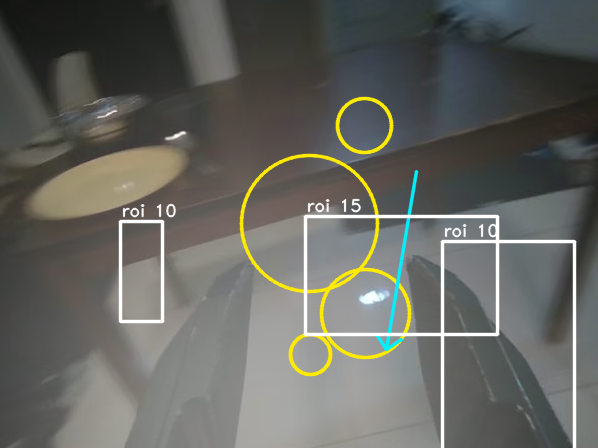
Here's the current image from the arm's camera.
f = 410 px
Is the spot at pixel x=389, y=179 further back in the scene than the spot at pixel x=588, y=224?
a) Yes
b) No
b
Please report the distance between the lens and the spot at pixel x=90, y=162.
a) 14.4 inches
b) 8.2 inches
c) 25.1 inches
c
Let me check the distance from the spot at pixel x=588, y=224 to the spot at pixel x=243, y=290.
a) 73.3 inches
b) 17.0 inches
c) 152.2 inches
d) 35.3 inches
d
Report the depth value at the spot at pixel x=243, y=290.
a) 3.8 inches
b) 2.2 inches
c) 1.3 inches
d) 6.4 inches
a
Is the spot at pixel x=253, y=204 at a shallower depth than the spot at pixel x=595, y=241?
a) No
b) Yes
b
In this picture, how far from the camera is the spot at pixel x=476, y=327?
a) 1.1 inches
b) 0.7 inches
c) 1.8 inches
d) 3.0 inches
d
